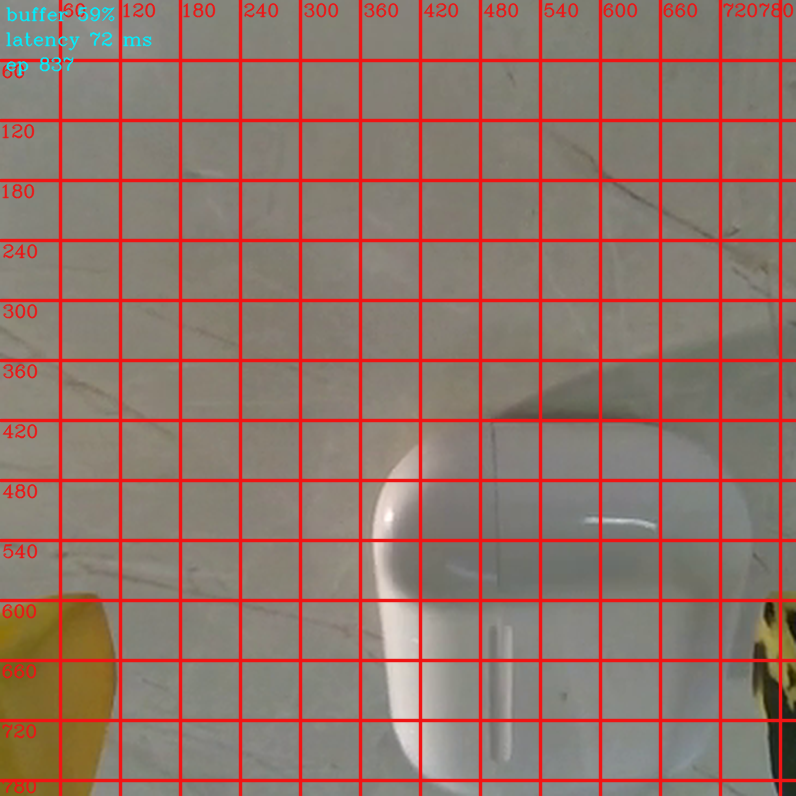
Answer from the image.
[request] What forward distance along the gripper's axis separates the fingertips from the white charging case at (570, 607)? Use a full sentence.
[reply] The remaining forward travel before the fingers are even with the white charging case at (570, 607) is 0.9 cm.
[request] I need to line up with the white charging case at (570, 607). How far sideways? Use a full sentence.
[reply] To line the gripper up with the white charging case at (570, 607), it needs to move 1.7 cm right.
